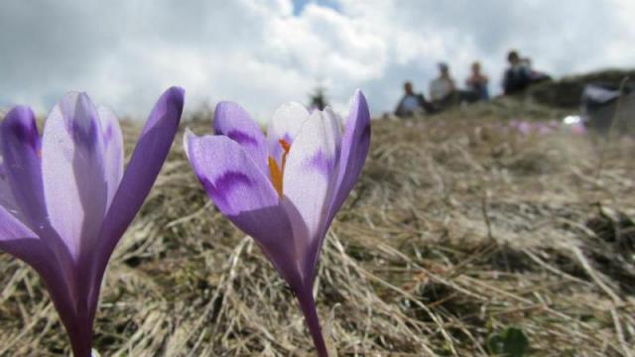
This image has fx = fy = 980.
Ignore everything else; how wide is the white and purple petal at pixel (73, 173)? -> 1.2 cm.
What is the longest measurement of the purple streaked petal at pixel (138, 179)? -> 4.8 cm.
What does the orange stamen at pixel (276, 169) measure across? -> 0.3 cm.
In the actual world, the white and purple petal at pixel (73, 173) is how far from the orange stamen at pixel (276, 169)? -> 4.0 cm.
What's the range from the camera to the white and purple petal at pixel (73, 173)? -> 19.6 cm.
